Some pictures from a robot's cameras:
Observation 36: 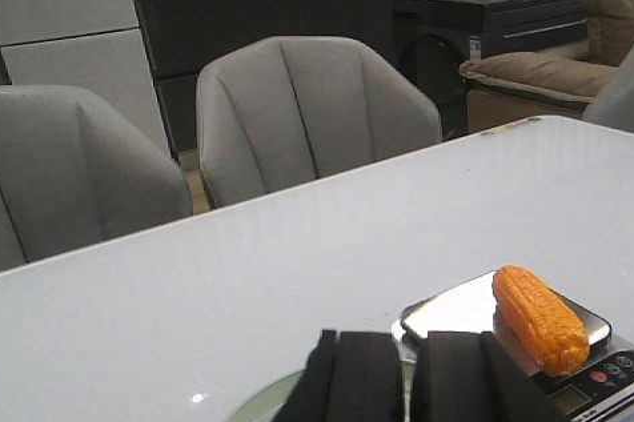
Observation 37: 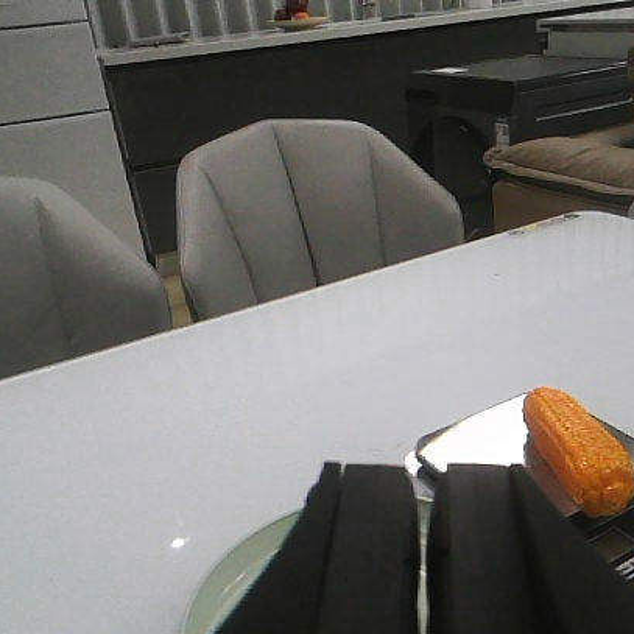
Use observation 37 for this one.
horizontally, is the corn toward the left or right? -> Right.
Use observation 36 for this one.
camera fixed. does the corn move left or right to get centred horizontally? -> Left.
